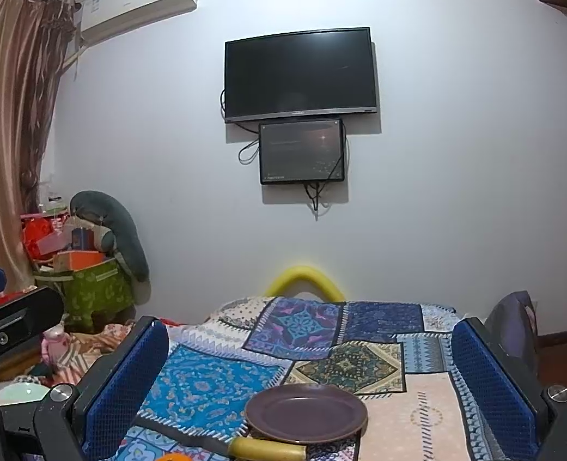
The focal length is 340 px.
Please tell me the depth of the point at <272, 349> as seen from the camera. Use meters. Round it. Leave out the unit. 0.7
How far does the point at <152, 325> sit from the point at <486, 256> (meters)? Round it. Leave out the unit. 1.7
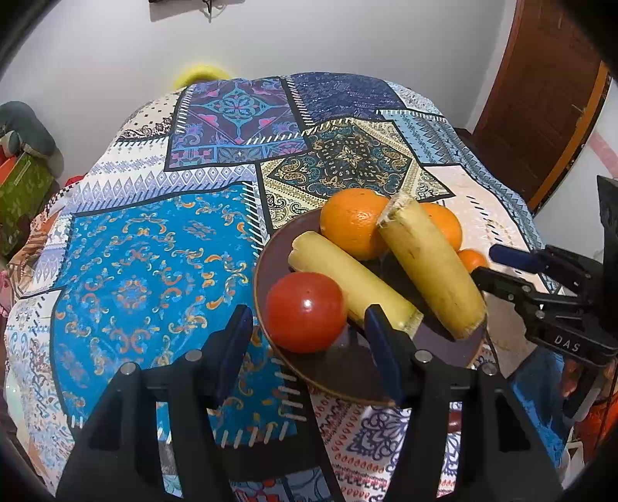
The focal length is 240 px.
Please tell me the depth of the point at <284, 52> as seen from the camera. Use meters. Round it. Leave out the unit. 0.8
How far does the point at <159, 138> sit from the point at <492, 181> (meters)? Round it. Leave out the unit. 0.5
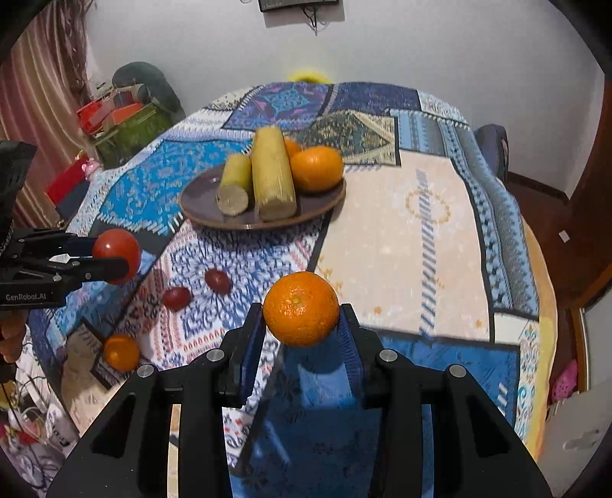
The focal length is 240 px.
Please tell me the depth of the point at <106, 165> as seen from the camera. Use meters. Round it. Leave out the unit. 1.2
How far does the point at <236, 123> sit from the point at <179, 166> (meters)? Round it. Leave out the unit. 0.2
